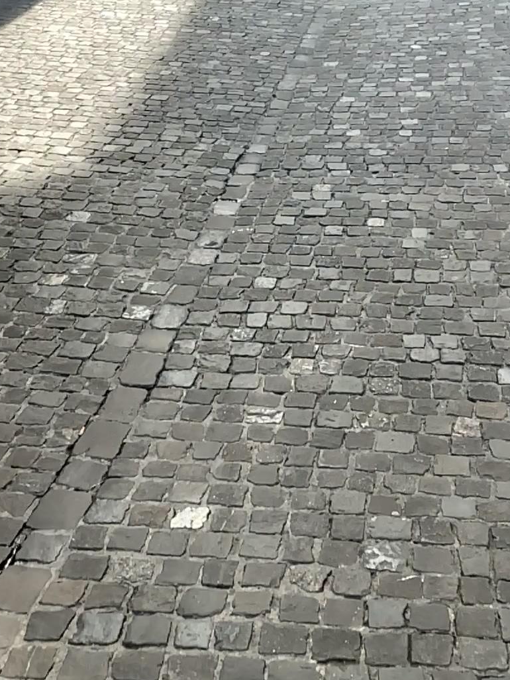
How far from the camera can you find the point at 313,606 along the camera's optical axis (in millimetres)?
2321

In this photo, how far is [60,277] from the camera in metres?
3.88

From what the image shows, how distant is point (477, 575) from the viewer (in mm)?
2397

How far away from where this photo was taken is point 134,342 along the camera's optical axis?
3475mm

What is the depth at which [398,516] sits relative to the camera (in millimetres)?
2615

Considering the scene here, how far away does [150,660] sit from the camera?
219 centimetres

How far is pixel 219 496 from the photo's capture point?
2716 mm

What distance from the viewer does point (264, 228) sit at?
4.30 metres

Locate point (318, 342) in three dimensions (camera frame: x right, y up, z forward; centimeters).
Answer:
(21, -1, 347)

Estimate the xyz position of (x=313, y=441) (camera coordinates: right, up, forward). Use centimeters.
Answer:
(16, -28, 294)

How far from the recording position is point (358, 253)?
407cm

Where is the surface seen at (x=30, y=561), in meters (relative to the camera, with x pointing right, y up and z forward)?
(-0.51, -0.50, 2.48)
